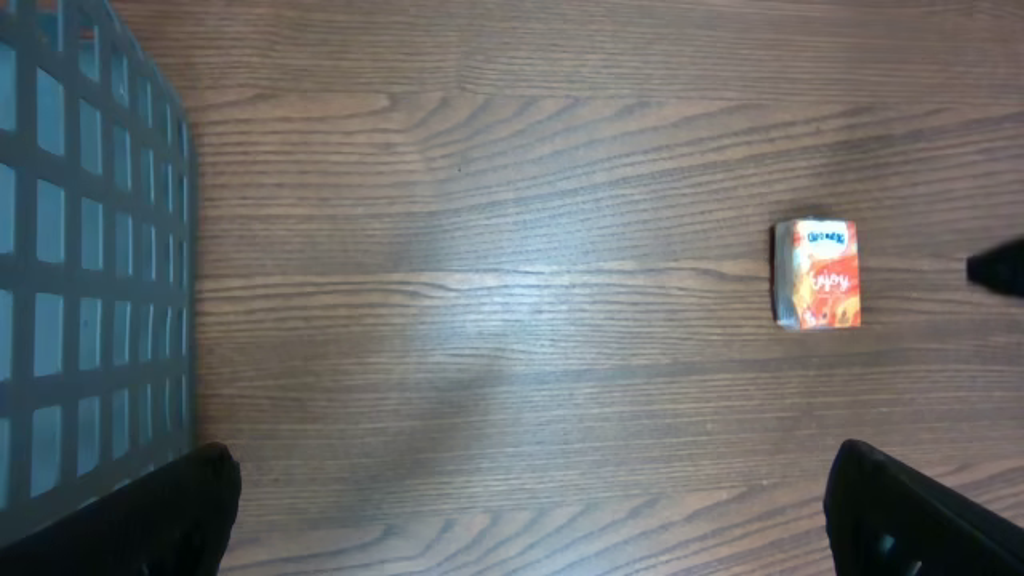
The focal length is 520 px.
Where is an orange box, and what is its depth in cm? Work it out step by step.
Pixel: (816, 242)
Endpoints: (816, 220), (816, 328)
Size in pixels = 328 - 220 = 108 px
True size ≈ 7.6 cm
Distance = focal length * true size / size in pixels = 520 * 7.6 / 108 = 36.6 cm
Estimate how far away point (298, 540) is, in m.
0.324
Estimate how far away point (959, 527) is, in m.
0.066
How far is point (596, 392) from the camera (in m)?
0.359
